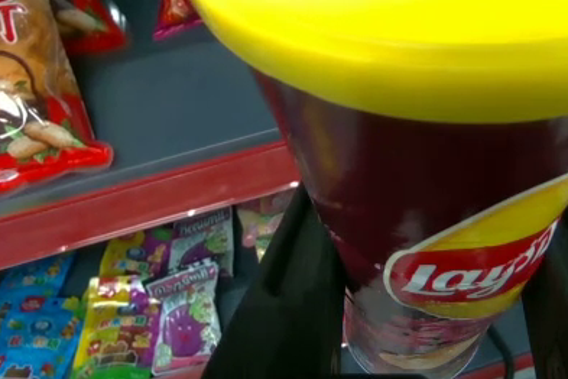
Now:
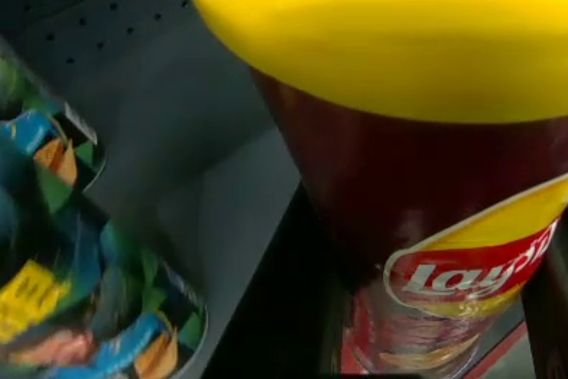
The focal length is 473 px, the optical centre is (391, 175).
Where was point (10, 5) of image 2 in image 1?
out of view
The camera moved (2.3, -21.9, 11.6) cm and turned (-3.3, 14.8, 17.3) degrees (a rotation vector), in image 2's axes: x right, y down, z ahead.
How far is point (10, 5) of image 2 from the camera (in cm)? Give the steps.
Match in image 1: out of view, so can't triangulate
Depth ≈ 32.4 cm
